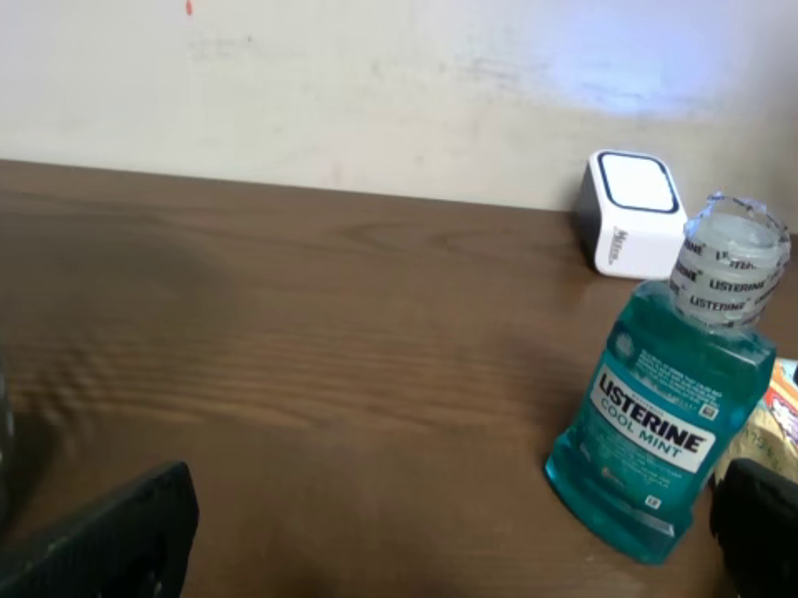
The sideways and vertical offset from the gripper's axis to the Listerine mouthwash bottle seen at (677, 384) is 0.093 metres to the right and 0.056 metres down.
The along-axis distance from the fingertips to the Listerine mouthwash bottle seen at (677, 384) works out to 0.113 metres.
